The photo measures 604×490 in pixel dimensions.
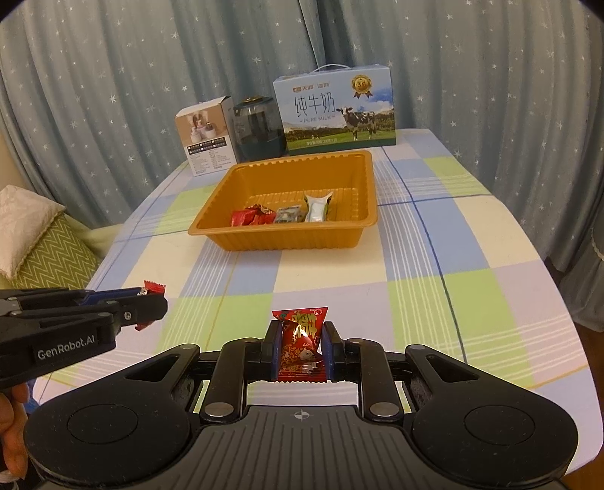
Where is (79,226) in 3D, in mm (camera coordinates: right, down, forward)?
(-1126, -174, 1090)

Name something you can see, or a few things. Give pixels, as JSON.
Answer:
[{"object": "cushion", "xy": [34, 234]}]

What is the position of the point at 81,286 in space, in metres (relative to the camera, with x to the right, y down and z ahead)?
(-0.927, 0.107, 0.915)

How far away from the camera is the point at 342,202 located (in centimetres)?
48.2

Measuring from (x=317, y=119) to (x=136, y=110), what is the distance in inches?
27.43

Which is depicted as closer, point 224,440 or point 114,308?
point 224,440

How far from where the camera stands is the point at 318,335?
13.6cm

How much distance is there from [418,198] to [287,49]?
55.1cm

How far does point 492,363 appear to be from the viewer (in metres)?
0.230

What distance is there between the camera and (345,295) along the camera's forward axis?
342mm

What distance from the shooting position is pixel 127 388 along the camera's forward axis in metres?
0.057

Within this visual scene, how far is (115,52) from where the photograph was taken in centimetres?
62.0

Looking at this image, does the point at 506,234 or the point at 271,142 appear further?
the point at 271,142

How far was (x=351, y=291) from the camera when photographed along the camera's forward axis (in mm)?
346

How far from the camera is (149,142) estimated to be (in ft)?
2.923

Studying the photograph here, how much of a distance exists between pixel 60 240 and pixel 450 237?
1.336 m

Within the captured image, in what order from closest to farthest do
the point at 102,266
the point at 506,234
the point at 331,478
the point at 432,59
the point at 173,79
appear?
1. the point at 331,478
2. the point at 506,234
3. the point at 102,266
4. the point at 432,59
5. the point at 173,79

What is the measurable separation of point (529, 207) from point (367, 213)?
1068 mm
